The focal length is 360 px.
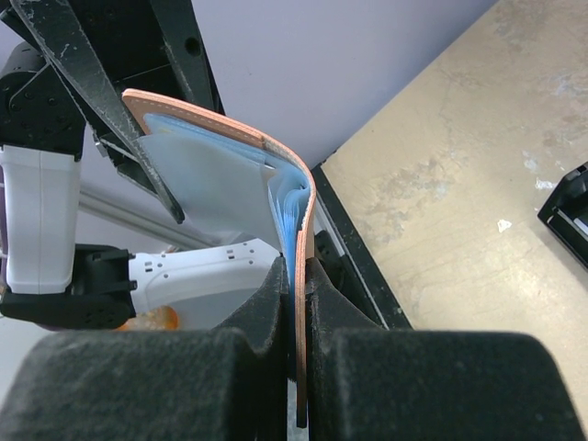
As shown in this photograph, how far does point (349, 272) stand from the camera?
615 mm

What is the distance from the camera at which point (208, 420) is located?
30 mm

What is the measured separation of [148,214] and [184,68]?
0.636m

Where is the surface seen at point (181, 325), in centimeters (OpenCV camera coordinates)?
(-28.5, 24.0, 86.2)

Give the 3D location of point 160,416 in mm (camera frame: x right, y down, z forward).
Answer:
(-12, 16, 30)

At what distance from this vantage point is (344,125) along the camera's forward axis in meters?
0.743

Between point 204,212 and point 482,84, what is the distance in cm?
56.1

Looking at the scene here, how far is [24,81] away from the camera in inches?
9.89

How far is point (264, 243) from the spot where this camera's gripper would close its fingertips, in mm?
360

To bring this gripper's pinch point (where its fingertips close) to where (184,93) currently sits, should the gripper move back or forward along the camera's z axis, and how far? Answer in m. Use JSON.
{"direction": "forward", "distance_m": 0.039}

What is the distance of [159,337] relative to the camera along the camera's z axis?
0.114 feet

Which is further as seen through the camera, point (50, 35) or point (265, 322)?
point (50, 35)

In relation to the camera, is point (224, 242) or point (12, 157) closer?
point (12, 157)

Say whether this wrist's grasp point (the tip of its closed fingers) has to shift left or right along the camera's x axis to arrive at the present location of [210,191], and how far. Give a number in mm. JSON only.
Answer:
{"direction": "left", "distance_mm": 40}

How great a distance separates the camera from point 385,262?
576 millimetres

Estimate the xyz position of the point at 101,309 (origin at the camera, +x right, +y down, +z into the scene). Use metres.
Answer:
(-0.227, 0.096, 0.409)

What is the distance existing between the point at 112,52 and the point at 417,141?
0.536m

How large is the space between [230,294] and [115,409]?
0.776 metres

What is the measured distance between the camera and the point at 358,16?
59.5 cm

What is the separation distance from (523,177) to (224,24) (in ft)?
1.602

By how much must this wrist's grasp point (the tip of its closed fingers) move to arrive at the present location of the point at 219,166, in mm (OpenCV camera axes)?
(-32, -40, -1)

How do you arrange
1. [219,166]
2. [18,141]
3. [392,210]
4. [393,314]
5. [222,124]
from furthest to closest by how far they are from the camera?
[392,210]
[393,314]
[18,141]
[219,166]
[222,124]

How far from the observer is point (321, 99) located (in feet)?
2.255

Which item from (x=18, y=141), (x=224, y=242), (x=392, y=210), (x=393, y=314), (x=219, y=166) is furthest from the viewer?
(x=224, y=242)

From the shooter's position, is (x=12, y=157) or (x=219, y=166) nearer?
(x=219, y=166)

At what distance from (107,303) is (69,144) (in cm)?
19.6

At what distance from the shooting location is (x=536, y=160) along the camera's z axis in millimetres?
478
